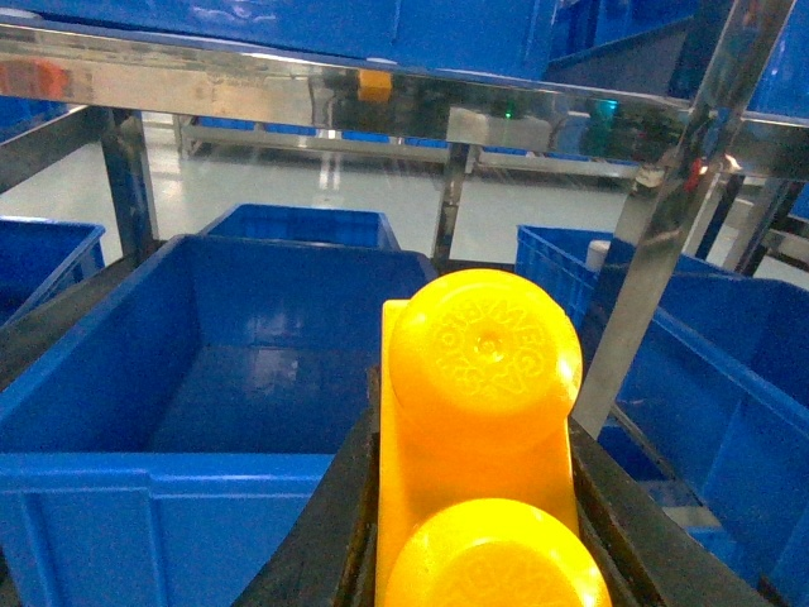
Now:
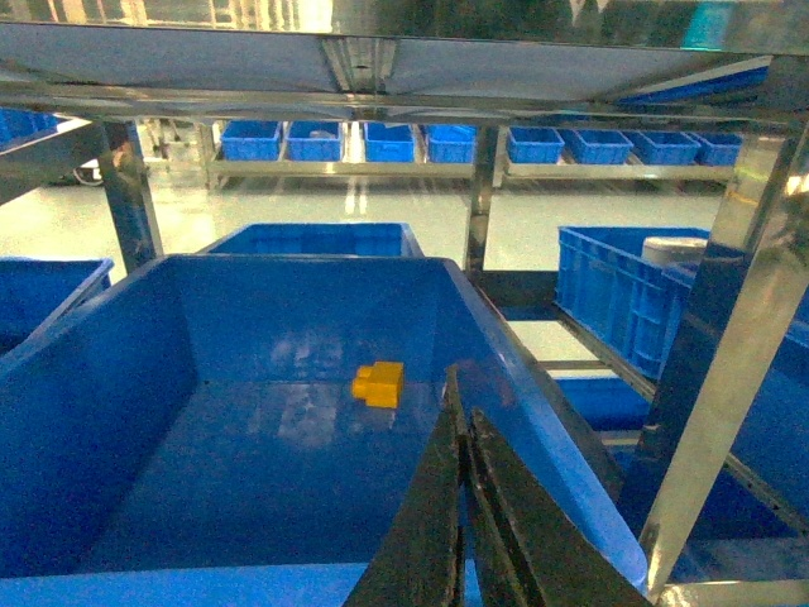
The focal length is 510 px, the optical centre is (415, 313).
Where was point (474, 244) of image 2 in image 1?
[443, 234]
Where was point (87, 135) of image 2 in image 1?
[93, 115]
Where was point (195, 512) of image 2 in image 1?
[212, 445]
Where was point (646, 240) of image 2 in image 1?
[591, 243]
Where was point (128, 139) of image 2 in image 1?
[131, 116]
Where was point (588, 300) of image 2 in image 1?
hidden
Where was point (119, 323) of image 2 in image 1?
[153, 293]
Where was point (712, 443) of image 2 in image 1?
[595, 403]
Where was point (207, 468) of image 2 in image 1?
[218, 413]
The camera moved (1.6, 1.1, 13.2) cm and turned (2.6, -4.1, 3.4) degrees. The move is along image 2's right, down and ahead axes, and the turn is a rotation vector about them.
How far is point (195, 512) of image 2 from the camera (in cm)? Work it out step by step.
In image 1: (212, 445)
Lens distortion: small
Without the rotation = (212, 445) rotated by (-2.6, 4.1, -3.4) degrees = (259, 477)
Disparity in x = 259 - 195 = 64 px
Pixels from centre = 259 - 415 = -156 px
Depth = (focal length × move right - pixels from centre × move ahead) / disparity = (510 × 1.6 - (-156) × 13.2) / 64 = (816 - (-2059.2)) / 64 = 2875.2 / 64 = 44.9 cm
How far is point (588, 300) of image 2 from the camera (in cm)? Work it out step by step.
In image 1: hidden, so can't triangulate
Estimated depth ≈ 94.9 cm
